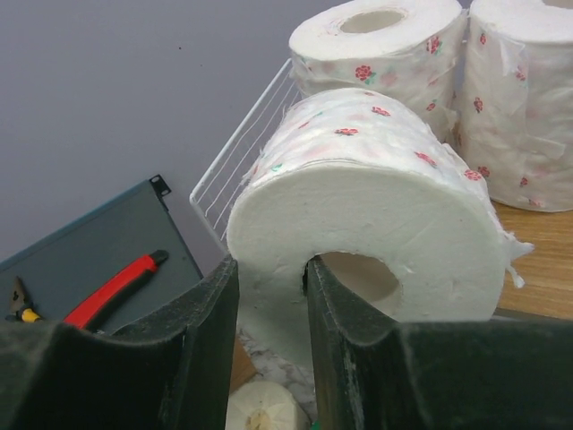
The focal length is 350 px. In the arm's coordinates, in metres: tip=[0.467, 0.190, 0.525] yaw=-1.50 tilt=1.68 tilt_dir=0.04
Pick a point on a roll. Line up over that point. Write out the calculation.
Roll: pixel (395, 48)
Where the gripper would land: (274, 263)
Gap right in the image ~ 0.078 m
Gap up in the image ~ 0.113 m
Image right, in the arm's axes = (cos(yaw), sin(yaw)) = (cos(-1.50), sin(-1.50)) = (0.071, -0.997)
Image up, in the arm's axes = (-sin(yaw), cos(yaw)) = (0.997, 0.071)
Move = gap right * image right + gap up * image up = 0.078 * (0.071, -0.997) + 0.113 * (0.997, 0.071) = (0.118, -0.070) m
New position = tip + move = (0.467, 0.190) + (0.118, -0.070) = (0.585, 0.120) m
Length of the move = sqrt(0.118**2 + (-0.070)**2) = 0.137 m
Lined up already (within 0.02 m)? 0.137 >= 0.02, so no
